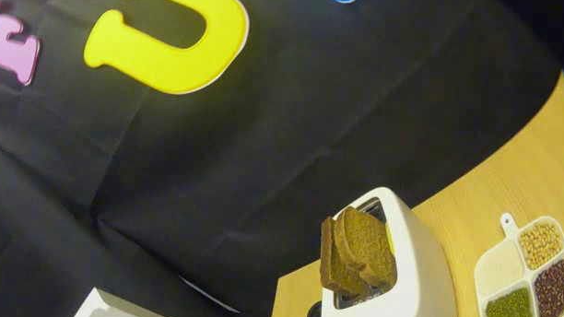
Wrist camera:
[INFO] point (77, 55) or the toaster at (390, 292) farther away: point (77, 55)
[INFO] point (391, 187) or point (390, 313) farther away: point (391, 187)
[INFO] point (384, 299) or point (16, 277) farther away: point (16, 277)
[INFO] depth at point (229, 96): 55.0 cm
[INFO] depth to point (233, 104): 55.7 cm
